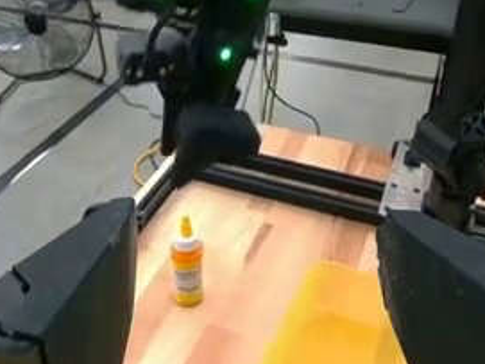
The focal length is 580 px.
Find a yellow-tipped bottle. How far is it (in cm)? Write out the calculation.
Location: (188, 244)
Endpoints: (187, 217), (187, 305)
Size in the image = 305 - 217 = 88 px
Actual size ~ 9.8 cm
Distance from the camera = focal length * actual size / size in the image = 580 * 9.8 / 88 = 64.6 cm
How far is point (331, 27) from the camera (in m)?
1.023
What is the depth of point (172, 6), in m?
0.444
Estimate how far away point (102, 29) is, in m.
3.537
